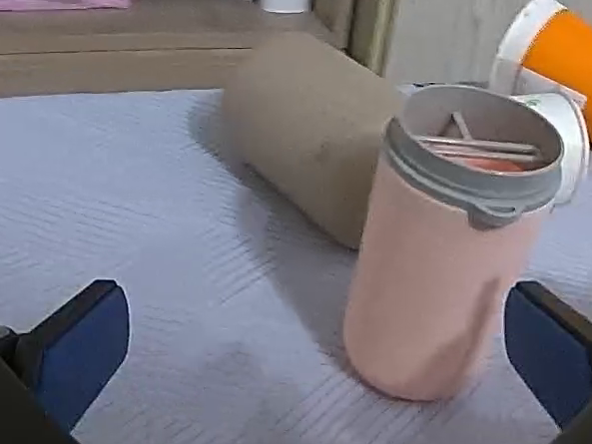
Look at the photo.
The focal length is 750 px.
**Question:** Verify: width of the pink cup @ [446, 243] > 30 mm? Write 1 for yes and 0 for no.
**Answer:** 1

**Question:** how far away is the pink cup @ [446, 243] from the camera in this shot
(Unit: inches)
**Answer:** Measured from the camera, the pink cup @ [446, 243] is 9.1 in away.

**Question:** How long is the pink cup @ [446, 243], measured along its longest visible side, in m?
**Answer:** The physical length of the pink cup @ [446, 243] comes to roughly 0.120 m.

